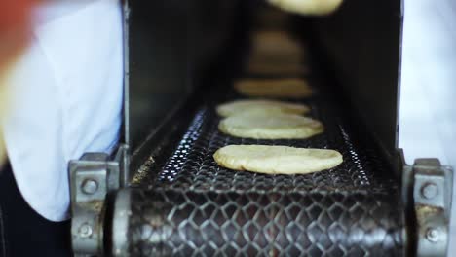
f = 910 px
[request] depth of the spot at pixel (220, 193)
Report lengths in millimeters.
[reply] 933 mm
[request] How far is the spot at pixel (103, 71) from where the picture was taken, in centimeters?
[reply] 95.3 cm
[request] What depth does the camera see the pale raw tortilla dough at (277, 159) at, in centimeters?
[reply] 103.1 cm
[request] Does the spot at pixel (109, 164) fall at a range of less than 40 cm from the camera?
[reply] no
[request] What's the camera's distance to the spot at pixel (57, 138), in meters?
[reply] 0.893 m
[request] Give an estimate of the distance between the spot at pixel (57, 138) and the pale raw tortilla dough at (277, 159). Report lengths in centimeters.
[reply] 26.3 cm
